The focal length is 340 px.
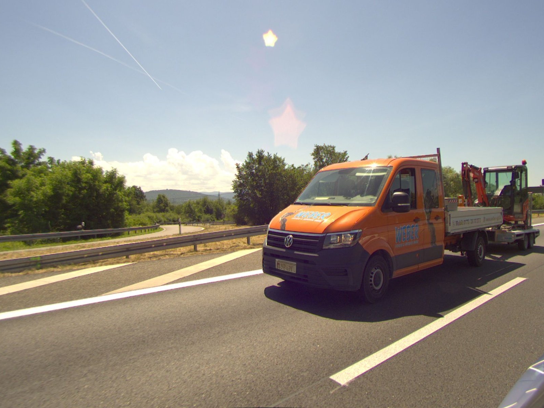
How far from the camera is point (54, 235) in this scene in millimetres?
20490

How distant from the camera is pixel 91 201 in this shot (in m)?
26.7

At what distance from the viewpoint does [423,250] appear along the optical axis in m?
5.90

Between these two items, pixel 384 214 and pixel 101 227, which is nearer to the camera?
pixel 384 214

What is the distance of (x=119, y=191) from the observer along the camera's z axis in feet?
104

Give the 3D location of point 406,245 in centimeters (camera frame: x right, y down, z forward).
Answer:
(223, 67, 563)

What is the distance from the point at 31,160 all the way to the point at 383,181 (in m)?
33.4

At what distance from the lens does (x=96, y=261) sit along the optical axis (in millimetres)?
8126

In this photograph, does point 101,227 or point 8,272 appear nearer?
point 8,272

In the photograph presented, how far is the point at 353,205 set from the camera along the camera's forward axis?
18.3 feet

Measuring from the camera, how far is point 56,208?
83.0 feet

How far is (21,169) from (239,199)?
20.5 m

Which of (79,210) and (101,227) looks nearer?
(79,210)

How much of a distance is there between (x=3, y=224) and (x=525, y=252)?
3379cm

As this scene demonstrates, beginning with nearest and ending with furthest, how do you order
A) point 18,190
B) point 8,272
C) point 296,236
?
point 296,236
point 8,272
point 18,190

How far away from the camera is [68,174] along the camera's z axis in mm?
26023

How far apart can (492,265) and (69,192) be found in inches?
1165

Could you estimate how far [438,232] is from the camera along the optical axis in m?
6.35

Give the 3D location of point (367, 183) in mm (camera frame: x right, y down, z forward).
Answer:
(2243, -474, 7972)

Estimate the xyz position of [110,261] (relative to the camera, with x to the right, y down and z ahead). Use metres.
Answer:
(-3.88, 1.32, 8.09)

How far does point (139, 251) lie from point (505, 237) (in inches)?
420

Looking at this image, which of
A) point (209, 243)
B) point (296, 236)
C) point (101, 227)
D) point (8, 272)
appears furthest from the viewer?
point (101, 227)

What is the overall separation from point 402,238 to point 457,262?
3750 mm
